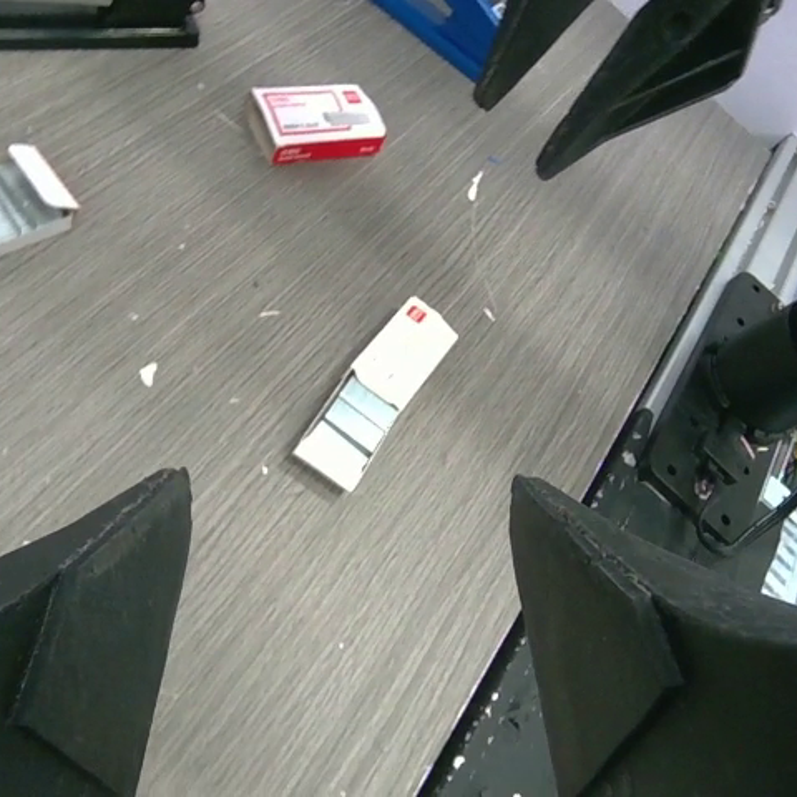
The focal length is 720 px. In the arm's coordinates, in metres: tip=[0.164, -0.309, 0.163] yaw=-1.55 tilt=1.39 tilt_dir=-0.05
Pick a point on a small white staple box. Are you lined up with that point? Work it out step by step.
Small white staple box: pixel (314, 123)
Spot straight below the gripper: (204, 624)
Gap right in the image ≈ 0.024 m
Gap up in the image ≈ 0.250 m
Image right, in the arm's axes = (cos(yaw), sin(yaw)) = (cos(-1.55), sin(-1.55)) = (0.021, -1.000)
Image up, in the arm's axes = (-sin(yaw), cos(yaw)) = (1.000, 0.021)
Move = gap right × image right + gap up × image up = 0.024 × (0.021, -1.000) + 0.250 × (1.000, 0.021) = (0.251, -0.019) m
New position = tip + move = (0.164, -0.309) + (0.251, -0.019) = (0.415, -0.328) m
Distance to move = √(0.251² + (-0.019)²) = 0.252 m
Lined up (within 0.02 m)? 0.252 ≥ 0.02, so no
